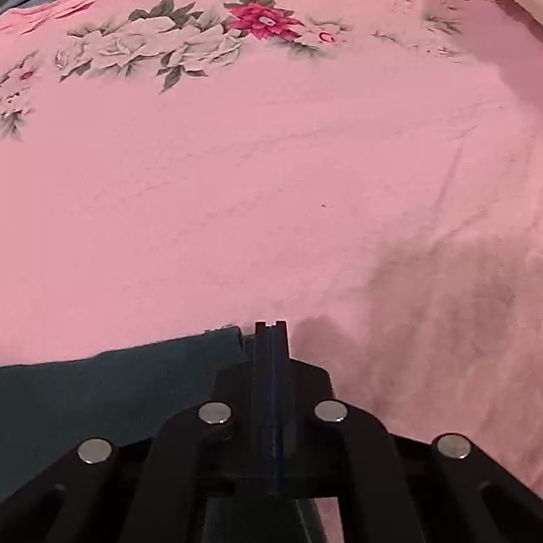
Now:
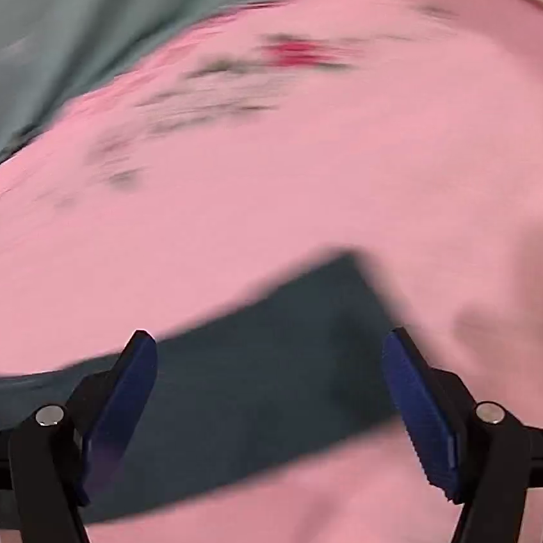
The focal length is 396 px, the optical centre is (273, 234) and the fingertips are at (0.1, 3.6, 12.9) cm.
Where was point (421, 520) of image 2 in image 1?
out of view
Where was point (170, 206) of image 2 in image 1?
[49, 169]
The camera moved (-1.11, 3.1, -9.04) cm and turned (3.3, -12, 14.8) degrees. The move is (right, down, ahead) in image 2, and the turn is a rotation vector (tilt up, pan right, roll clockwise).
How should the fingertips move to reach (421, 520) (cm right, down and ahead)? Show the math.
Match in image 1: out of view, so can't triangulate
Estimated depth ≈ 13.7 cm
Right of the camera ≈ 6.8 cm
Down from the camera ≈ 13.2 cm
Offset = (right, down, depth) − fingertips = (6.8, 13.2, 13.7) − (0.1, 3.6, 12.9) = (6.7, 9.6, 0.8) cm
Would closing now pinch that exact spot? no
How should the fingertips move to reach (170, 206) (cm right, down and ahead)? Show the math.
Match in image 1: (49, 169)
Lens distortion: large, but it has little effect on this depth
With the camera's turn undone = (49, 169) rotated by (-3.3, 12, -14.8) degrees = (143, 240)
Shift in y = 240 − 206 = 34 px
Pixels from centre = 240 − 234 = 6 px
Depth = (focal length × move down − pixels from centre × move ahead) ÷ shift = (396 × 3.1 − 6 × (-9.04)) ÷ 34 = (1227.6 − (-54.24)) ÷ 34 = 1281.84 ÷ 34 = 37.7 cm
Right of the camera ≈ -10.0 cm
Down from the camera ≈ -2.7 cm
Offset = (right, down, depth) − fingertips = (-10.0, -2.7, 37.7) − (0.1, 3.6, 12.9) = (-10.1, -6.3, 24.8) cm
Would closing now pinch that exact spot? no
